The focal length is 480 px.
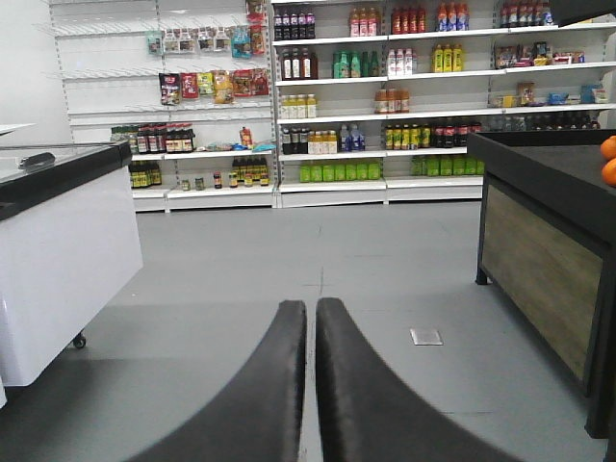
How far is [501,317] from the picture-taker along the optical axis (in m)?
2.06

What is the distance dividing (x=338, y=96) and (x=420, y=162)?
0.89 m

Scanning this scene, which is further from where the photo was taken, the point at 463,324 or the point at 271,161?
the point at 271,161

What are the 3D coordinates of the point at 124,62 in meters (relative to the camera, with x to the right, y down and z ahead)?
(-1.502, -1.281, 4.010)

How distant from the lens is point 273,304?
2260mm

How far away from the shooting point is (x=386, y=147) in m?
3.96

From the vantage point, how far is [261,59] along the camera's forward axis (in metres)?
3.97

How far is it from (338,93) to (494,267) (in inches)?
91.02

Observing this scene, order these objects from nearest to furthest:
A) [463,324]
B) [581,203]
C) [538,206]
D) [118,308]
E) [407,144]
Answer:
1. [581,203]
2. [538,206]
3. [463,324]
4. [118,308]
5. [407,144]

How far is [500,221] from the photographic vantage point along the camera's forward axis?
6.663 feet

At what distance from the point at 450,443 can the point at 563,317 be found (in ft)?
5.53

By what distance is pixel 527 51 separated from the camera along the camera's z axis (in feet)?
12.36

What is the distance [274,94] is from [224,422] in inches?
161.52

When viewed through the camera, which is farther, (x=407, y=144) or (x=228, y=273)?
(x=407, y=144)

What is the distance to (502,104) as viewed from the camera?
384.2 cm

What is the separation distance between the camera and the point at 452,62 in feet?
12.22

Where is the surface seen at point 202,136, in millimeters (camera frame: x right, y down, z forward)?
(-889, -690, 4150)

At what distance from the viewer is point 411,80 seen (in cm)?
393.8

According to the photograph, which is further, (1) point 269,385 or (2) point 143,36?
(2) point 143,36

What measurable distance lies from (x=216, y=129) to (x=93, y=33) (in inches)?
48.51

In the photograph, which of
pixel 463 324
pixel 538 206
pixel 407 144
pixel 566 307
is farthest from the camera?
pixel 407 144

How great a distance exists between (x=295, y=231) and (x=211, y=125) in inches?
55.31

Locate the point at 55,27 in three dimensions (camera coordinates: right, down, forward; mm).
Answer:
(-2042, -1543, 3945)
